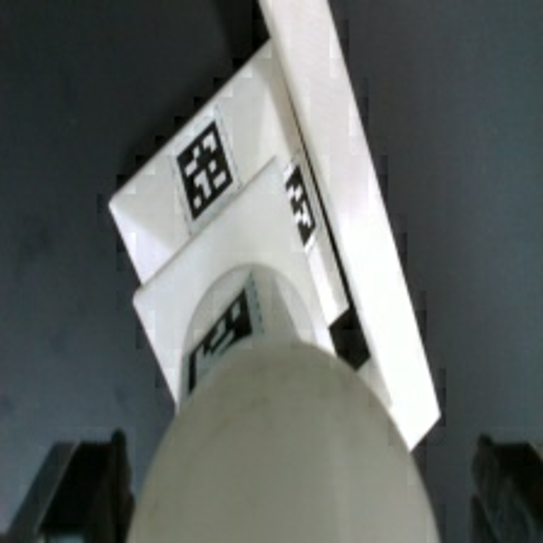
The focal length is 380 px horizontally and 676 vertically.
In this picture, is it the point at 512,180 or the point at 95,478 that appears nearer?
the point at 95,478

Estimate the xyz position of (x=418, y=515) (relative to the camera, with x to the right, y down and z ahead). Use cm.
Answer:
(2.4, 2.4, 6.6)

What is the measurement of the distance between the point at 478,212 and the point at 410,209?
40 mm

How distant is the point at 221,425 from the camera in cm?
6.5

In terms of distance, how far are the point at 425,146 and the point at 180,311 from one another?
13.7 centimetres

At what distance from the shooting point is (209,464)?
61 millimetres

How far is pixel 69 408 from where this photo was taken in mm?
200

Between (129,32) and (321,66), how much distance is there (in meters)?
0.09

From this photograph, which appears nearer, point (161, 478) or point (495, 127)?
point (161, 478)

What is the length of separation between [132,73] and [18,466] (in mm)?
133

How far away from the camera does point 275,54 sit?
0.17m

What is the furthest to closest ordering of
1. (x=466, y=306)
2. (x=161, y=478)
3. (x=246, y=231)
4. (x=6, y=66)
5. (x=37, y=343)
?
(x=466, y=306) > (x=37, y=343) > (x=6, y=66) > (x=246, y=231) > (x=161, y=478)

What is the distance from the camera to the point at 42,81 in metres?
0.17

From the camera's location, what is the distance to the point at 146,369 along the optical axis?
0.20 m

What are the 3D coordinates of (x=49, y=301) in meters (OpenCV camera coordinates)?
(-0.110, 0.010, 0.188)

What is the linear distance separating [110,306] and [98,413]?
0.04 metres

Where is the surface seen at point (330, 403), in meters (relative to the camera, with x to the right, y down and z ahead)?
(0.010, 0.013, 0.066)

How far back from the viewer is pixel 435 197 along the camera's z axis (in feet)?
0.68

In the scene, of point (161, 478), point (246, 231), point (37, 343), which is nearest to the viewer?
point (161, 478)

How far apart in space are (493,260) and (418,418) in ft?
0.24

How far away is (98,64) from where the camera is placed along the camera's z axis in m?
0.17

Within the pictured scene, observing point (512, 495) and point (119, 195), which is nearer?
point (512, 495)

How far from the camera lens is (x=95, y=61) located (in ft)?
0.56
